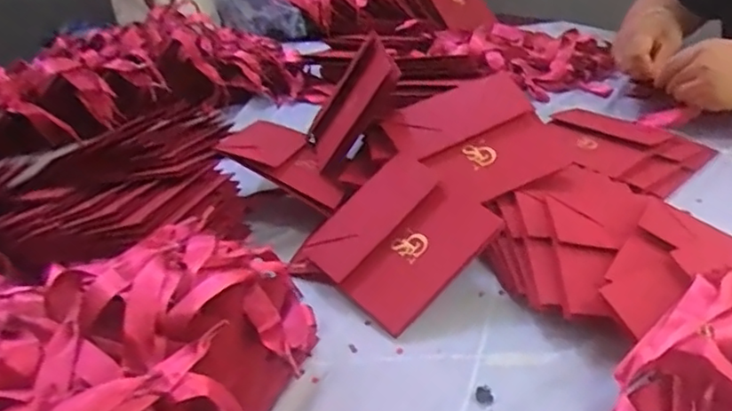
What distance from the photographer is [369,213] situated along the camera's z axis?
2.003 feet

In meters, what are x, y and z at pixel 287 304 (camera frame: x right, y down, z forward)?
(-0.064, 0.081, 0.520)

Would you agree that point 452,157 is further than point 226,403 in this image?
Yes

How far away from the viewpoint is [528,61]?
99.7cm

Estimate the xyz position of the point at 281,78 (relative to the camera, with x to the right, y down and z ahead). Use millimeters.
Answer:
(-135, -202, 1020)

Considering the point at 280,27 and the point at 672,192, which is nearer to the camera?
the point at 672,192

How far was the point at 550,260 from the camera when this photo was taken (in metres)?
0.553

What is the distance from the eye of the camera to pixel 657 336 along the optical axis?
0.453 m

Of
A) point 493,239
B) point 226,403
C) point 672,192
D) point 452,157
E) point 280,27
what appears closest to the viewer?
point 226,403

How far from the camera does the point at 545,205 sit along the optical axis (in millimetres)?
599

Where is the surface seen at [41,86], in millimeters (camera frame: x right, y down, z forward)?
(-460, -169, 907)

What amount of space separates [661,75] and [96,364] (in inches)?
29.16

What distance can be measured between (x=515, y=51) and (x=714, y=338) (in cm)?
67.3

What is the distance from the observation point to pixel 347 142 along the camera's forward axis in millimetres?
705

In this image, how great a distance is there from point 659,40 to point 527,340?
20.94 inches

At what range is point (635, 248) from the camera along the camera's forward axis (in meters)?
0.541

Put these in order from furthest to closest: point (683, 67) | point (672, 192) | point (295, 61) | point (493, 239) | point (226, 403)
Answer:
1. point (295, 61)
2. point (683, 67)
3. point (672, 192)
4. point (493, 239)
5. point (226, 403)

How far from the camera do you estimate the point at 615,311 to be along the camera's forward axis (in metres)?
0.486

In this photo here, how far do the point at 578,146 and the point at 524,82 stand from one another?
10.43 inches

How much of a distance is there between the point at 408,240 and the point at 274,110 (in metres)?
0.471

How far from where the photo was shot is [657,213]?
570mm

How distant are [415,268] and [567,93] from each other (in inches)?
20.00
